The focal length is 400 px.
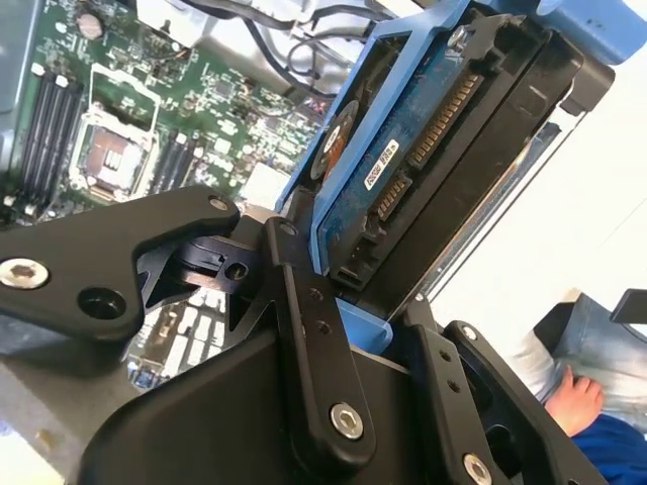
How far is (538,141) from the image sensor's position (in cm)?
30.0

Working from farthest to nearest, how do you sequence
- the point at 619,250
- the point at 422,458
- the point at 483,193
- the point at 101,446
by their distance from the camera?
1. the point at 619,250
2. the point at 483,193
3. the point at 422,458
4. the point at 101,446

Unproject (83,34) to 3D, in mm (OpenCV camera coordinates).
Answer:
(-225, -194, 374)

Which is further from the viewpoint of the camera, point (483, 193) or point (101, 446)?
point (483, 193)

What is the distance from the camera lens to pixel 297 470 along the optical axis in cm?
6.4

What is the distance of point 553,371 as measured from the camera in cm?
96.3

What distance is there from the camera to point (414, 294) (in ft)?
0.374

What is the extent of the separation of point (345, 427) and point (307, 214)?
0.087 metres

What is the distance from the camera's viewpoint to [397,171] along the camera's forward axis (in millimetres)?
106

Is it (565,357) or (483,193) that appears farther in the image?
(565,357)

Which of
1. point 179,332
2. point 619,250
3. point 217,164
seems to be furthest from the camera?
point 619,250

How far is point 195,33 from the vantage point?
0.998 ft

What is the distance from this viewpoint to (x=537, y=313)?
600 mm

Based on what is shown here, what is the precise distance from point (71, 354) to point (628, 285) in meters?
0.899

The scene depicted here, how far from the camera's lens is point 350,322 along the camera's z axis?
11.1cm

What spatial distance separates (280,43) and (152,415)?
0.401 metres

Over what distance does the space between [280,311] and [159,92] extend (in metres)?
0.381

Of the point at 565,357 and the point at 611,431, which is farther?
the point at 565,357

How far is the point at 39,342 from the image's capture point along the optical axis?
0.061 metres

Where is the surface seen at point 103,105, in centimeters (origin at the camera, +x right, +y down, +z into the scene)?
(-22.0, -13.6, 40.1)

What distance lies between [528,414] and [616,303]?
84.1cm

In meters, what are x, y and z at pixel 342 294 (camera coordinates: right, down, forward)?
(0.006, 0.015, 0.114)

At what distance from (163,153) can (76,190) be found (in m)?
0.112
